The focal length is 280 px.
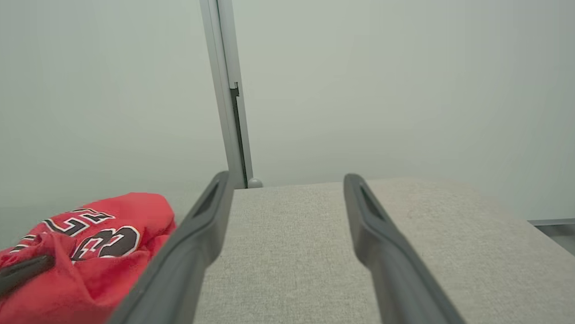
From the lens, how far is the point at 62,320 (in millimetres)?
182

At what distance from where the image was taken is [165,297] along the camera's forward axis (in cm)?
6.1

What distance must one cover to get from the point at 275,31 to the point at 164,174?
18.43 inches

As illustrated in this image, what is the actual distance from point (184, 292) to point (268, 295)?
21.1 cm

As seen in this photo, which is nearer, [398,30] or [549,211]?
[398,30]

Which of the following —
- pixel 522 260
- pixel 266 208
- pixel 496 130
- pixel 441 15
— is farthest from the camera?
pixel 496 130

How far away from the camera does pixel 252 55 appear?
644 millimetres

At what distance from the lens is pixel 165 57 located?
2.125ft

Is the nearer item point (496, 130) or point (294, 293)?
point (294, 293)

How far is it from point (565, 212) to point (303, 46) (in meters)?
0.93

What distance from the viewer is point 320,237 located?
326 millimetres

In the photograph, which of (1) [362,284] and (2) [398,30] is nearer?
(1) [362,284]

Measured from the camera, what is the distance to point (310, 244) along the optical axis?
31.7 cm

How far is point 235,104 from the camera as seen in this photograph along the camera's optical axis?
705 millimetres

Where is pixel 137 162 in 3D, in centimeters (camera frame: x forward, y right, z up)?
(75.1, -40.3, 0.0)

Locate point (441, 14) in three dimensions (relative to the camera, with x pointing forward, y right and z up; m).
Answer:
(0.605, 0.339, 0.326)

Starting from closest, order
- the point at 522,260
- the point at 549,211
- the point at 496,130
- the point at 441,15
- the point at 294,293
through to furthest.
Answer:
1. the point at 294,293
2. the point at 522,260
3. the point at 441,15
4. the point at 496,130
5. the point at 549,211

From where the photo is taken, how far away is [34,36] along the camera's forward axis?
2.060 ft

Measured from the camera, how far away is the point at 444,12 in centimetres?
60.3

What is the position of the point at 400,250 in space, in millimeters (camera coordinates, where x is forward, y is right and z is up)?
(71, 29, -23)

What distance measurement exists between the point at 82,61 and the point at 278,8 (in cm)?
47.3

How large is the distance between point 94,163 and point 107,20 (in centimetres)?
36.6

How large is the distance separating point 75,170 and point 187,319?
89.1 cm
